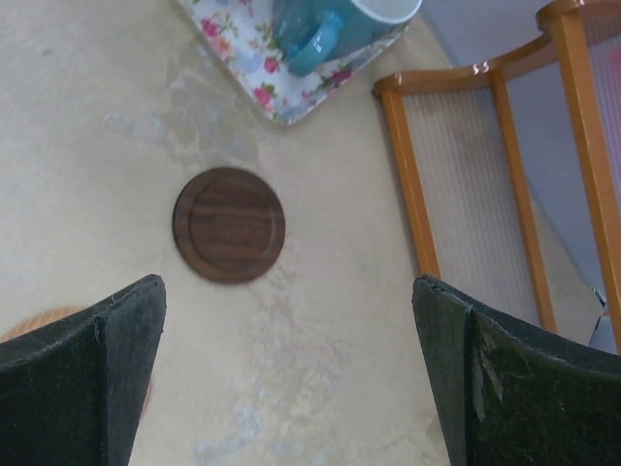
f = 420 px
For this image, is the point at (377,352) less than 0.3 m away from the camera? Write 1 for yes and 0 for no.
0
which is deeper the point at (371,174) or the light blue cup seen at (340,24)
point at (371,174)
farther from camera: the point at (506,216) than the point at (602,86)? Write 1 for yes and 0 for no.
1
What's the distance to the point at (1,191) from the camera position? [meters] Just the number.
0.246
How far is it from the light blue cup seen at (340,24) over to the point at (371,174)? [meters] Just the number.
0.153
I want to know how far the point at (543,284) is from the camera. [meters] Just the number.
0.498
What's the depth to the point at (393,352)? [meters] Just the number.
0.396
